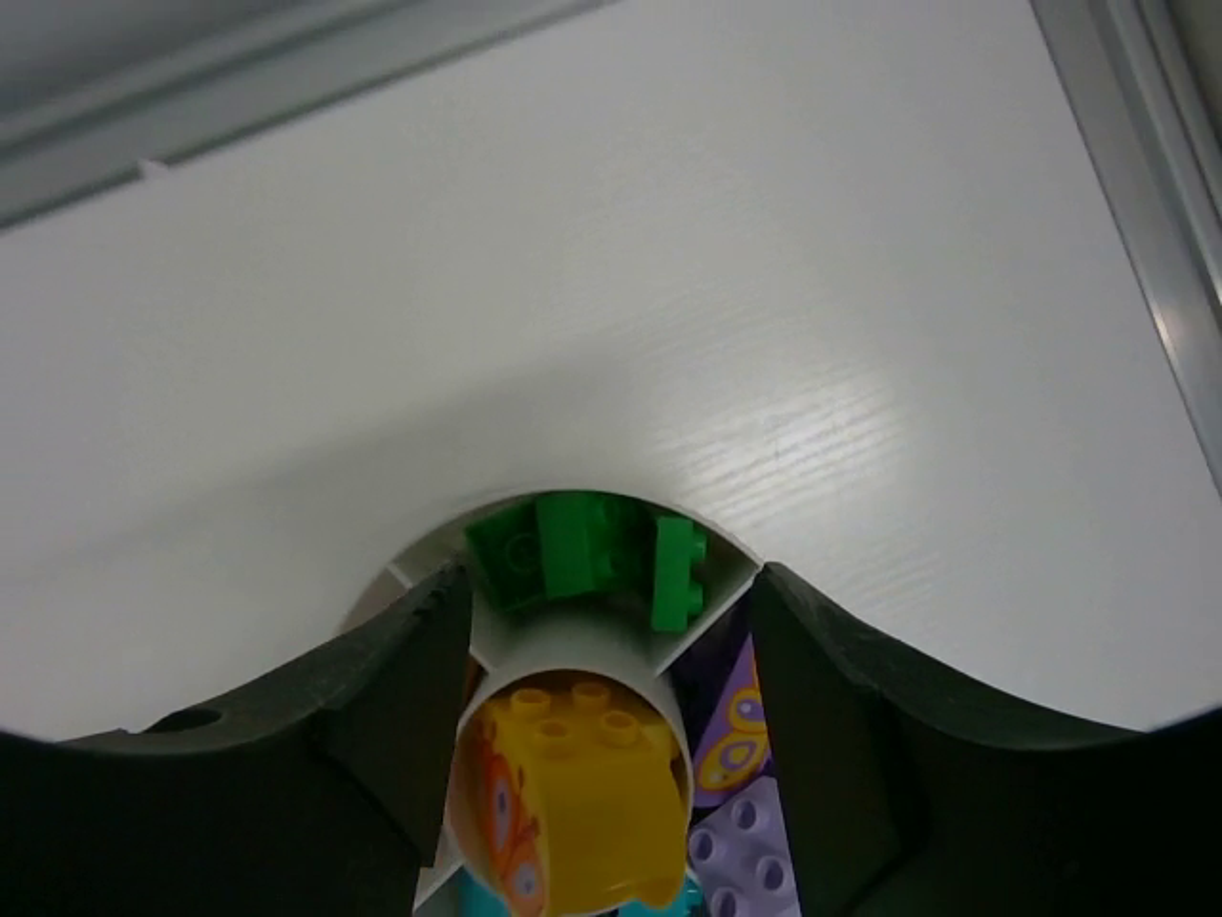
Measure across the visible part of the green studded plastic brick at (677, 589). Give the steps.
Actual span ≈ 3.1 cm
Edges: (676, 632), (681, 519)
Apparent span = √((681 - 676)² + (632 - 519)²) = 113 px
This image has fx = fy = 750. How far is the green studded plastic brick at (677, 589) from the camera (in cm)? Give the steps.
Distance from the camera = focal length × actual span / apparent span = 750 × 3.1 / 113 = 20.6 cm
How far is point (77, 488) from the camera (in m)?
0.294
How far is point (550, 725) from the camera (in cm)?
17.2
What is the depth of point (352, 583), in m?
0.296
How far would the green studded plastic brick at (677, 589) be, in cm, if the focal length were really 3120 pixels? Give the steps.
Distance from the camera = focal length × actual span / apparent span = 3120 × 3.1 / 113 = 85.6 cm
